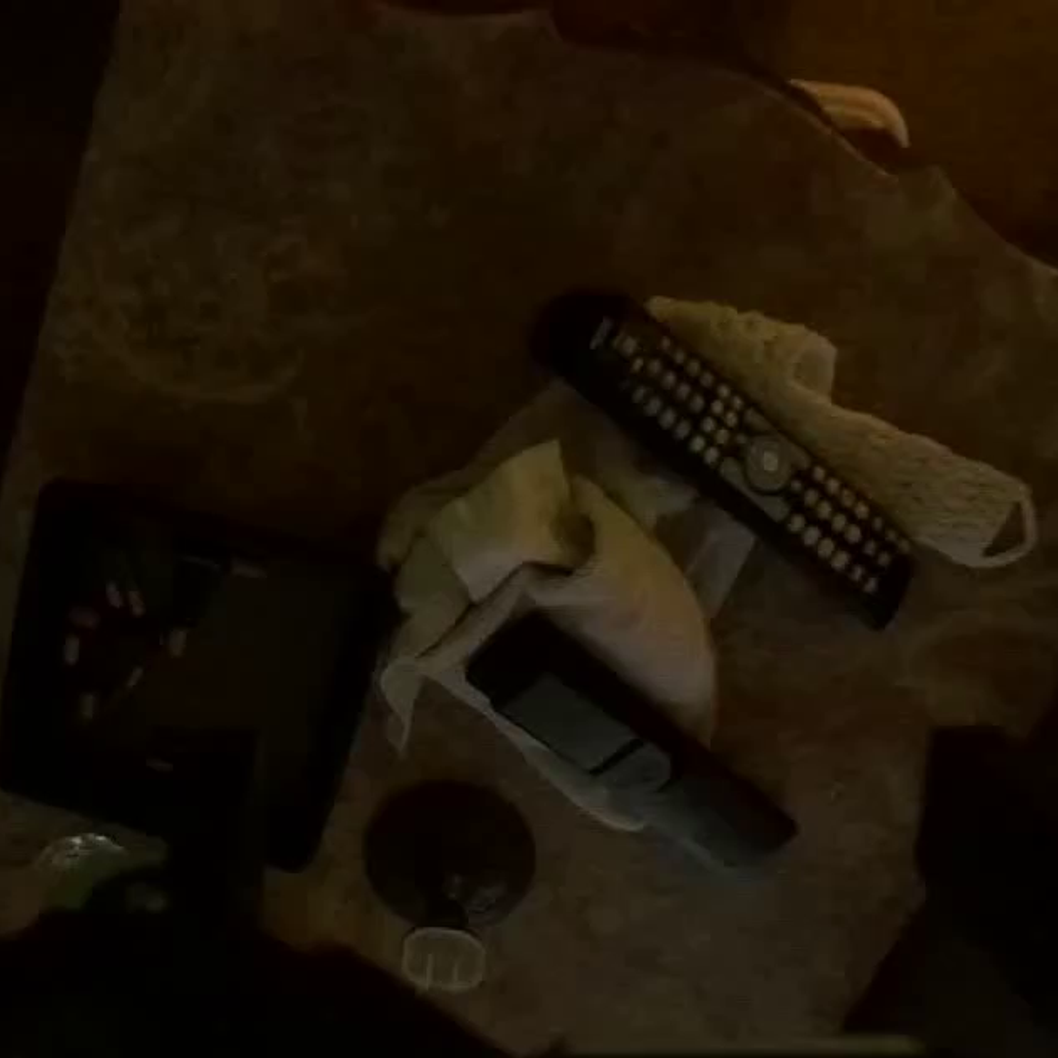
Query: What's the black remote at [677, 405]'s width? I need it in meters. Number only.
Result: 0.045
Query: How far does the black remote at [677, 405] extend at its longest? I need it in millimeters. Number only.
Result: 212
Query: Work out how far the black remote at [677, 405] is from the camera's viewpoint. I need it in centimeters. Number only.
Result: 53.5
